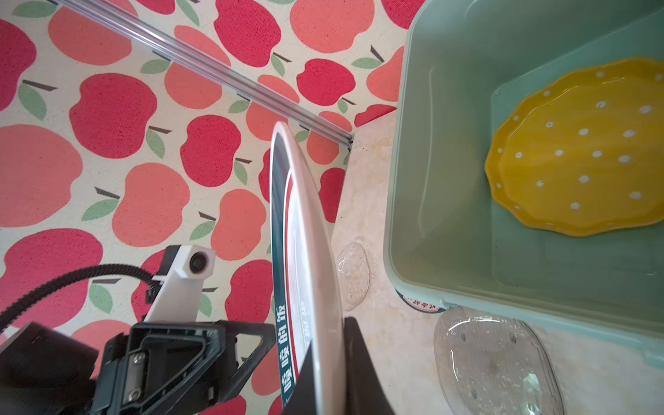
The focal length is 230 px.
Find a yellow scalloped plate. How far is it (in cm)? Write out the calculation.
Location: (575, 163)
Edge pixels: (574, 71), (574, 236)
Span in the image = 236 - 71 = 165 px
Physical span ≈ 19.4 cm
Distance from the camera = focal length · physical span / span in the image = 230 · 19.4 / 165 = 27.0 cm
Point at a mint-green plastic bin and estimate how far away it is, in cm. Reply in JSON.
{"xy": [487, 51], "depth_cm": 33.7}
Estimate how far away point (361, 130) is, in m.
0.754
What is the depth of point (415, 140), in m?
0.295
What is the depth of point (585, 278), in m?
0.256
